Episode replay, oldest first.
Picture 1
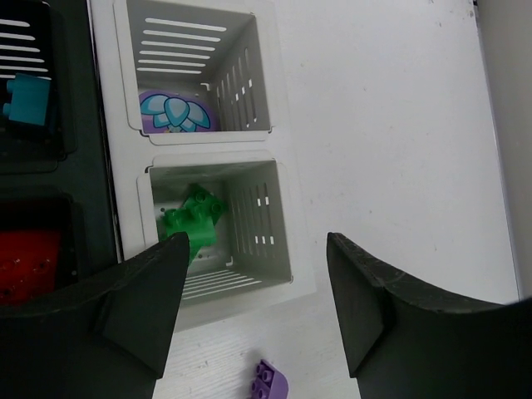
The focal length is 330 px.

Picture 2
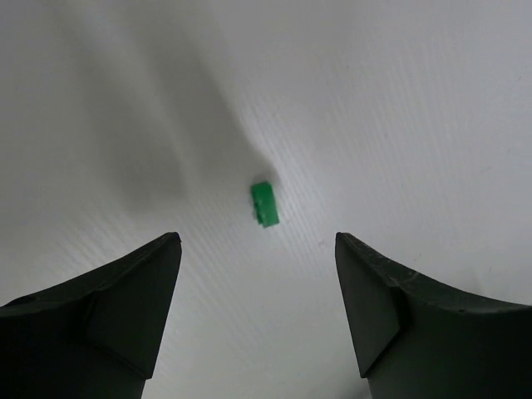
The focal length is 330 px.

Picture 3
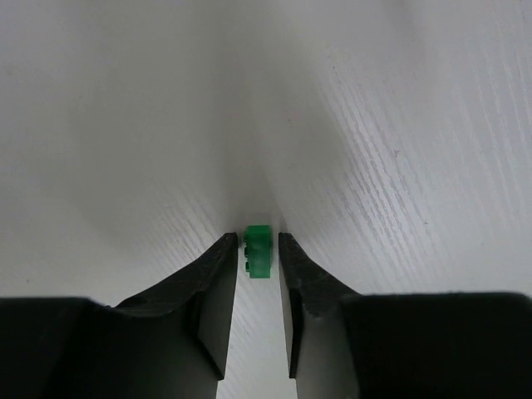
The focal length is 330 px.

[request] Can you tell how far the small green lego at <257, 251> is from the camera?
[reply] 5.7 inches, roughly.
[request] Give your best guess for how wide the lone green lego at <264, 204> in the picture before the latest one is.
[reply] Around 0.5 inches across.
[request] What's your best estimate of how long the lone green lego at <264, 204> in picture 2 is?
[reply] around 1.0 inches
